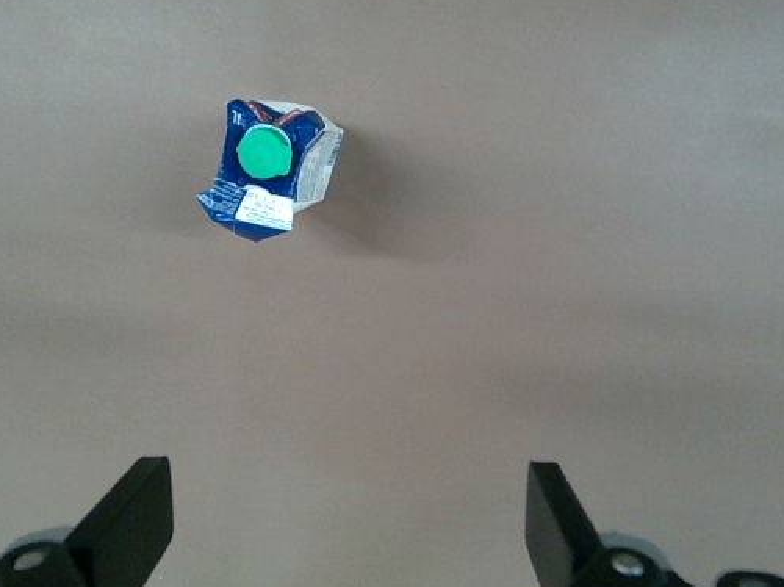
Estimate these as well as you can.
left or right to line up w/ the blue carton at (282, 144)? Reply in plain English.
Left, that's it.
Using the camera on my hand, how far up or down is the blue carton from where I point (inches)? Reply in plain English.
That's 4.1 inches up, gripper frame.
What's the approach-axis offset to the blue carton from the fingertips (inches)? Reply in plain English.
Roughly 9.2 inches ahead of the tips.
